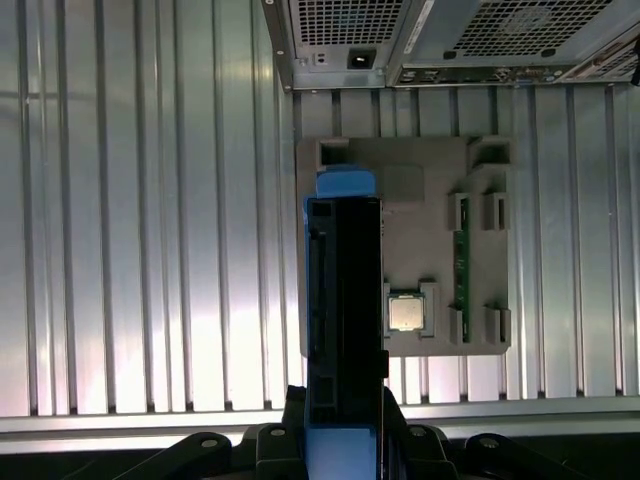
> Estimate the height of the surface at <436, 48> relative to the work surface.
Its height is 83 mm.
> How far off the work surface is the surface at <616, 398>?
It's 0 mm up.
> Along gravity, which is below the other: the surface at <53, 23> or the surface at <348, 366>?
It's the surface at <53, 23>.
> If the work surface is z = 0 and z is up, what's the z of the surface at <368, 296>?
Its height is 273 mm.
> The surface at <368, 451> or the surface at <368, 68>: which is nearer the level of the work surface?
It's the surface at <368, 68>.
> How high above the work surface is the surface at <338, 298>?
It's 274 mm up.
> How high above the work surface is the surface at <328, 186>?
Its height is 273 mm.
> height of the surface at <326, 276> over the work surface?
It's 274 mm up.
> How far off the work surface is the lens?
It's 398 mm up.
